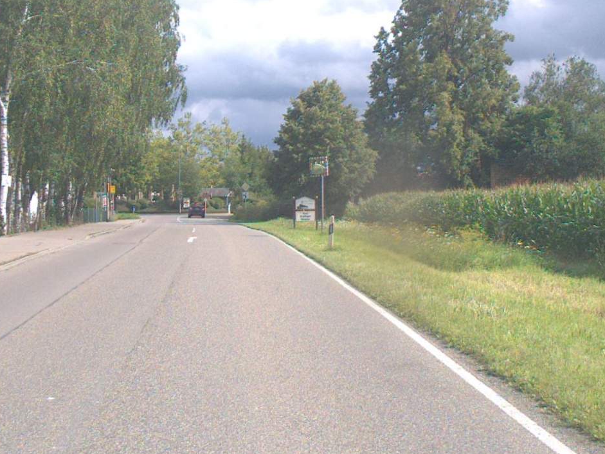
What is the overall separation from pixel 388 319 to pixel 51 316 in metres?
4.23

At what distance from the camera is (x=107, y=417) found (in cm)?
714

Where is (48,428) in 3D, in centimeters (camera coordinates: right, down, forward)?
(-167, 126, 683)

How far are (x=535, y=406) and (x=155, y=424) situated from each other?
2.89 metres

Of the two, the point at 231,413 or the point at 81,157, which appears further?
the point at 81,157

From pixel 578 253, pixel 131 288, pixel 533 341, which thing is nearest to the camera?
pixel 533 341

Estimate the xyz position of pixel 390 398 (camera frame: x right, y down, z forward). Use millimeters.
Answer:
(659, 1228, 7867)

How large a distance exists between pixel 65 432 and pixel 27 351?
11.6ft

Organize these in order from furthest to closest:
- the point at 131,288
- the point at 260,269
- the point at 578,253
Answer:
the point at 578,253 > the point at 260,269 > the point at 131,288

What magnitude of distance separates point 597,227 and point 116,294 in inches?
514

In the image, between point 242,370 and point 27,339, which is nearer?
point 242,370

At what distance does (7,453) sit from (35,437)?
349 millimetres

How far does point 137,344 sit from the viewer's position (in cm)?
1059

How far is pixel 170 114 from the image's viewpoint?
192 ft

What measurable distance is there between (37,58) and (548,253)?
19047 millimetres

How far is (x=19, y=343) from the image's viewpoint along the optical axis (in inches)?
416

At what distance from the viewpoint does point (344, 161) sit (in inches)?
3009

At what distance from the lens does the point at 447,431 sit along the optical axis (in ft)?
22.7

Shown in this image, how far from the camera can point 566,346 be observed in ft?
32.2

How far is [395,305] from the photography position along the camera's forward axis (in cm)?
1465

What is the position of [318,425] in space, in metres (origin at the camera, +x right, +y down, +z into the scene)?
(0.11, 1.26, 6.95)

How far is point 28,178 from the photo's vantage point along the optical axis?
42978mm

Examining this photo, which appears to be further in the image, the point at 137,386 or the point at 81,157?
the point at 81,157
